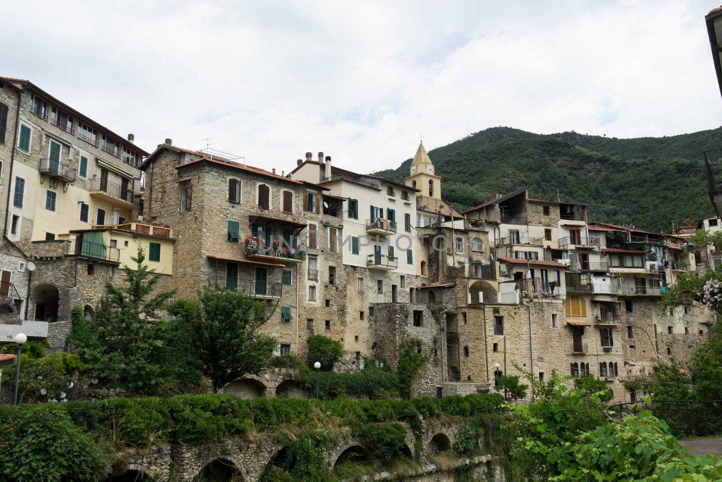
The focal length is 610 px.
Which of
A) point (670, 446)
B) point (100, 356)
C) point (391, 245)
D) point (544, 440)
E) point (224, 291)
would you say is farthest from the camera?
point (391, 245)

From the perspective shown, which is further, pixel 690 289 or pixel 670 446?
pixel 690 289

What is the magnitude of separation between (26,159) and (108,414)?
68.9 ft

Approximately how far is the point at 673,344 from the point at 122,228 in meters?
53.9

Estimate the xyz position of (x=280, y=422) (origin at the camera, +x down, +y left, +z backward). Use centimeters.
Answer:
(806, 357, -2717)

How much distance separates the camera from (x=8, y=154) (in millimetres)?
34000

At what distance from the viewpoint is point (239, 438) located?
82.6ft

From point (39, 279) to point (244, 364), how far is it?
43.4ft

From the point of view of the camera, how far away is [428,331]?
46.6m

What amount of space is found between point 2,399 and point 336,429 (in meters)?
14.1

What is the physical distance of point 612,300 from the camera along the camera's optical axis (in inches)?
2299

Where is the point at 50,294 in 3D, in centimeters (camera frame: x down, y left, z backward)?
(307, 1787, -3512)

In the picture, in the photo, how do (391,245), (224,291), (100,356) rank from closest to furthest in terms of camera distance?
(100,356) < (224,291) < (391,245)

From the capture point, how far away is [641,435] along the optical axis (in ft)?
23.5

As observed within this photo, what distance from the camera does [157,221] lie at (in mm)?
41688

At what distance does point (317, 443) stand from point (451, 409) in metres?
11.1

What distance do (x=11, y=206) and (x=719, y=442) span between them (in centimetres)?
3471

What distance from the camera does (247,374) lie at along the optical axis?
35781 mm

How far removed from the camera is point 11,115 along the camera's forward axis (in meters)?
34.4

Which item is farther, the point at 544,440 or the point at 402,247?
the point at 402,247

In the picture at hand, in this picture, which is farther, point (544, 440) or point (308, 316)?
point (308, 316)

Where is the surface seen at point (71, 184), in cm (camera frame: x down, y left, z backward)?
(-360, 1849, -3897)

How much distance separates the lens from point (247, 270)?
132 feet
